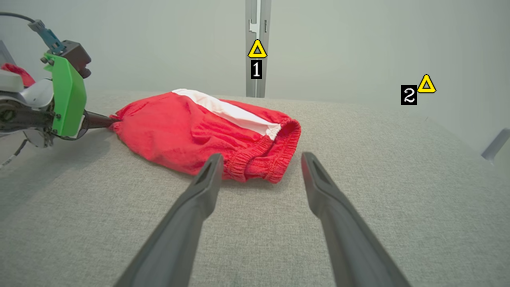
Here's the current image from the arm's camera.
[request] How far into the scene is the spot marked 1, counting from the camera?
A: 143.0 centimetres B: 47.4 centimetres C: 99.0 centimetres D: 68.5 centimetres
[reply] D
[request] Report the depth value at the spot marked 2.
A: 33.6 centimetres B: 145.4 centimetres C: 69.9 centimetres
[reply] C
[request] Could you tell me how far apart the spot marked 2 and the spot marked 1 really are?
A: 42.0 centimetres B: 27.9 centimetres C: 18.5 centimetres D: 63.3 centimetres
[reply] D
